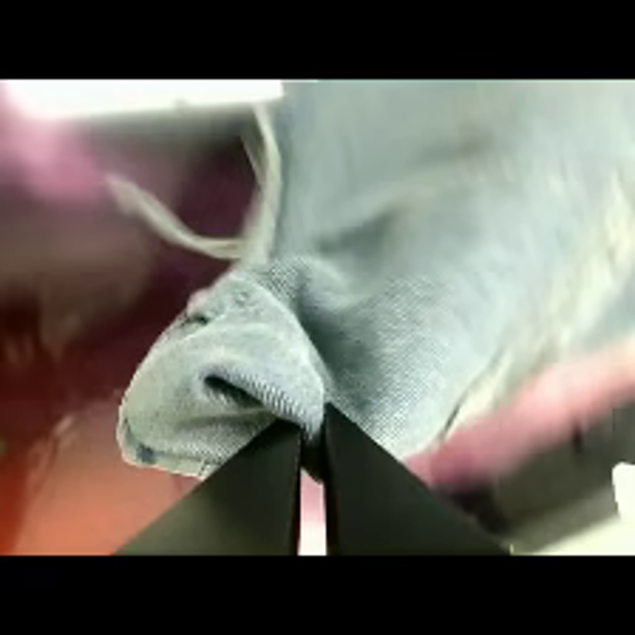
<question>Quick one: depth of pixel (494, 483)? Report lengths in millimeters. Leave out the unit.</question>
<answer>401</answer>
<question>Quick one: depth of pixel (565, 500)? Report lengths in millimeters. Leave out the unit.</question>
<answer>423</answer>
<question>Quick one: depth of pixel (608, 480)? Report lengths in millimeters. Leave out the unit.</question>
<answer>436</answer>
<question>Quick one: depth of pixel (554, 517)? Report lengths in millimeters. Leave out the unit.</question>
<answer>420</answer>
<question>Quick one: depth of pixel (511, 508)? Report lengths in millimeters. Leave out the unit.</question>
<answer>408</answer>
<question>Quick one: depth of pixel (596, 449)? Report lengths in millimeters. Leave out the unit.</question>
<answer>430</answer>
